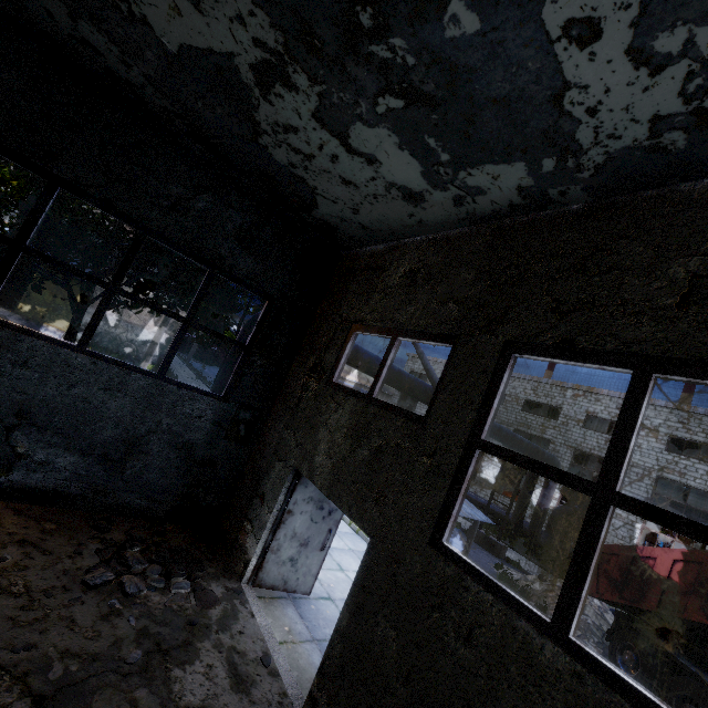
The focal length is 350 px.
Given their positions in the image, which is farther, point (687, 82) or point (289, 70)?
point (289, 70)

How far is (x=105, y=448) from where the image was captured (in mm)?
6387

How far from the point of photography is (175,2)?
3.87 meters

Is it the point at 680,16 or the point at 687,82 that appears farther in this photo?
the point at 687,82

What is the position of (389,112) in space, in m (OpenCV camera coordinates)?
(0.41, -2.78, 4.07)

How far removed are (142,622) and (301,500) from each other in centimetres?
276

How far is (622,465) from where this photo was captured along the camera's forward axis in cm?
294

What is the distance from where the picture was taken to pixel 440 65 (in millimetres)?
3326

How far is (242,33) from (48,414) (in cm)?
627

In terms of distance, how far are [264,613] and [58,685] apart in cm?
300

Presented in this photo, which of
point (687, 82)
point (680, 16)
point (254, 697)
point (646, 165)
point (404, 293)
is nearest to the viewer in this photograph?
point (680, 16)

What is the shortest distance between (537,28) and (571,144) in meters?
1.17

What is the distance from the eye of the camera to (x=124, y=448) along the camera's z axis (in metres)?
6.55

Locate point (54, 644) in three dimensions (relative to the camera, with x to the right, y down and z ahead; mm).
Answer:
(-3274, 3177, 3873)

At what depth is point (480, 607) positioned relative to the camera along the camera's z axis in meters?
3.27

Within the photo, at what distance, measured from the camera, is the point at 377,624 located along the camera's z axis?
3969 millimetres

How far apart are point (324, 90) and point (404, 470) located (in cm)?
472

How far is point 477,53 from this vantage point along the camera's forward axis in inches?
122

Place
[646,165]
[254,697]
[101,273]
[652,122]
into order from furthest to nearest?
1. [101,273]
2. [254,697]
3. [646,165]
4. [652,122]

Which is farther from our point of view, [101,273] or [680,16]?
[101,273]

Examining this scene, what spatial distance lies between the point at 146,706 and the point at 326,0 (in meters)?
7.10

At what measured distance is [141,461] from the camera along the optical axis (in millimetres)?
6730

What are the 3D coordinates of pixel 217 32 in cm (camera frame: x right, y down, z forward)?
(-155, -365, 402)
